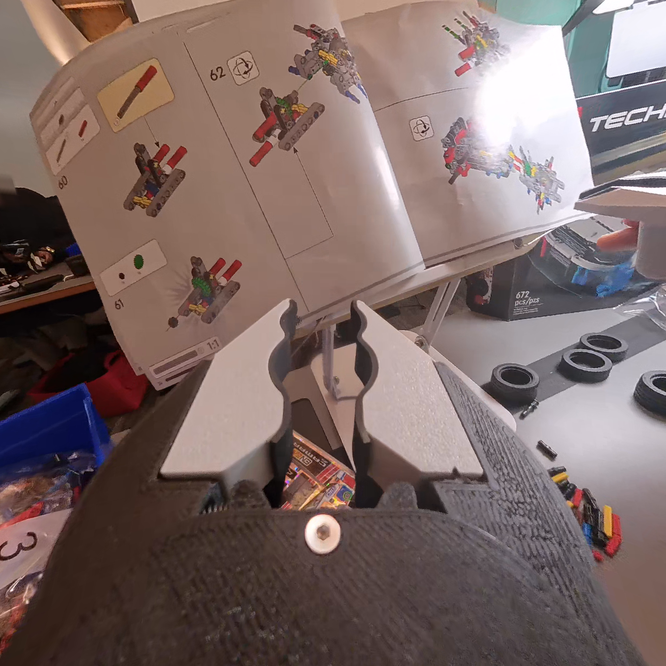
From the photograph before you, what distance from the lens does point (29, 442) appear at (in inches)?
10.88

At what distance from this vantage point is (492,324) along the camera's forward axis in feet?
1.478

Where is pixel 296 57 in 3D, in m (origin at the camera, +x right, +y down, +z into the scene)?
(-0.023, -0.170, 0.181)

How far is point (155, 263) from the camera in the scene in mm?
189

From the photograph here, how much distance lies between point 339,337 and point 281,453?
513 millimetres

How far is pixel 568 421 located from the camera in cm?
29.3

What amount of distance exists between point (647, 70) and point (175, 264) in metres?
0.578

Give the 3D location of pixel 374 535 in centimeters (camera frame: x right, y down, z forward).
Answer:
(0.7, 3.4, 5.0)

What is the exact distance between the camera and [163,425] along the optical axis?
0.237ft

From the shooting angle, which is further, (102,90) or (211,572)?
(102,90)

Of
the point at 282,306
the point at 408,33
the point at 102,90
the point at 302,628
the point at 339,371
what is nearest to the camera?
the point at 302,628

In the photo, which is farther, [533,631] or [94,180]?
[94,180]

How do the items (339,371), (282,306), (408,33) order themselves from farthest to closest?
1. (339,371)
2. (408,33)
3. (282,306)

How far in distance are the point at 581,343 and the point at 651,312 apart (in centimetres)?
13.1

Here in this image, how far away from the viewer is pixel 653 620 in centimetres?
17.7

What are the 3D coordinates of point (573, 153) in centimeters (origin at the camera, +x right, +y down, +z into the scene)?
(23.6, -17.8, 30.0)

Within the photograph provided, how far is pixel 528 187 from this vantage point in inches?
10.15

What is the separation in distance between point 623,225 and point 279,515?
1.683 ft

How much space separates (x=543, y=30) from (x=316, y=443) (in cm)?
46.2

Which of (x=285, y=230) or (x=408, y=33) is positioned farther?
(x=408, y=33)

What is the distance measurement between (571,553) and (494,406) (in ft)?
0.967

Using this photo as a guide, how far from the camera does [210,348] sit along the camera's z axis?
192mm

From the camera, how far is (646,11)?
359 mm
